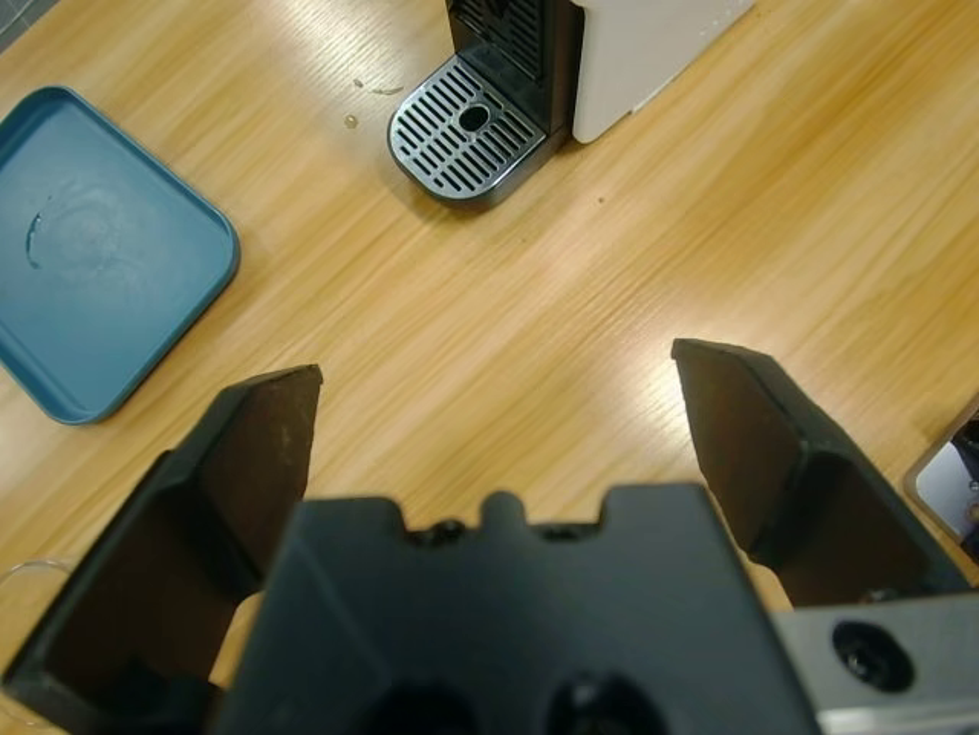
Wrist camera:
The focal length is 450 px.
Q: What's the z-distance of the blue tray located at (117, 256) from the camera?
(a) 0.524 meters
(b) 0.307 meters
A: b
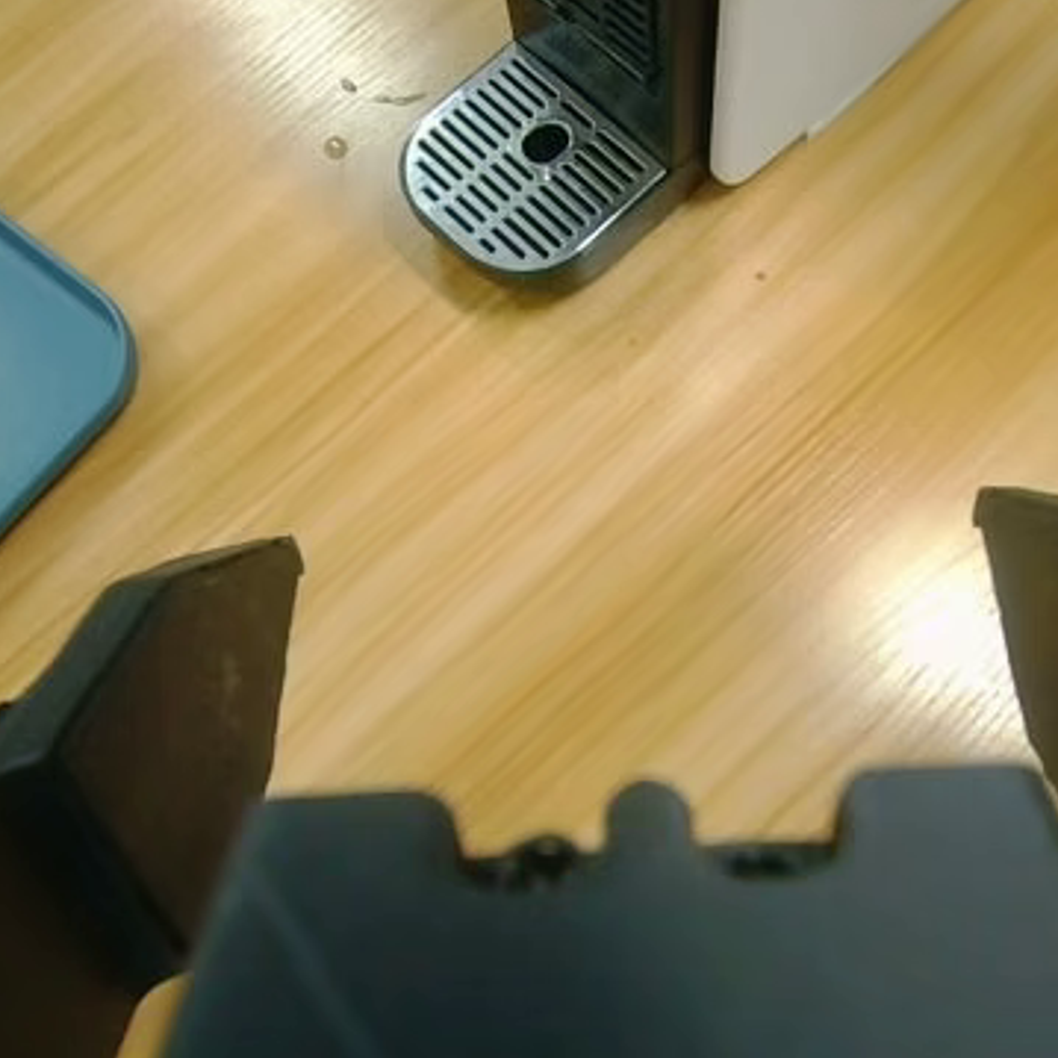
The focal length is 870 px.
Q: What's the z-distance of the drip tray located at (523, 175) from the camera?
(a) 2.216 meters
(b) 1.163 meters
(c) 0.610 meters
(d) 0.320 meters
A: d
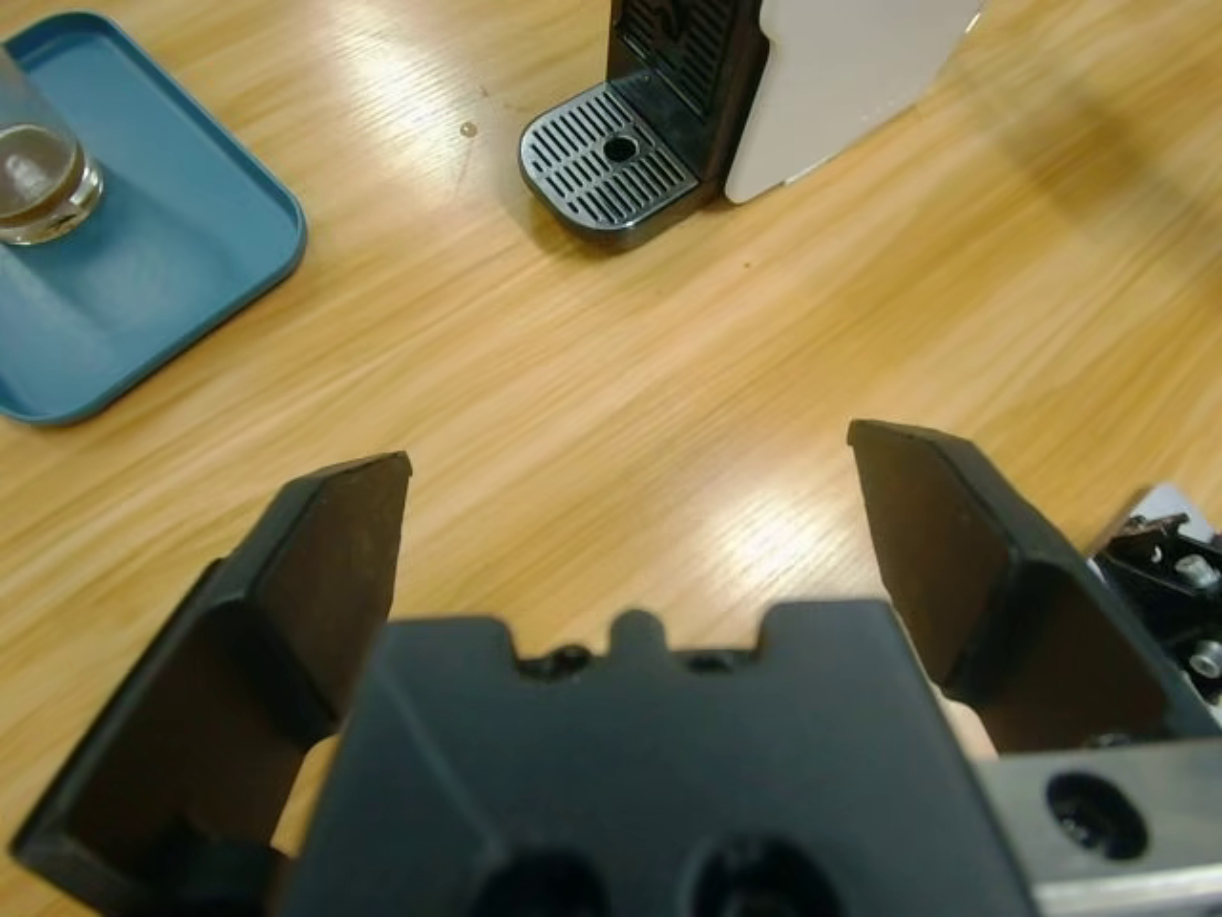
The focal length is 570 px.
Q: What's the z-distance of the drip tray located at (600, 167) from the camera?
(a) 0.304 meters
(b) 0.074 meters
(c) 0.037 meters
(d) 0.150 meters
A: a
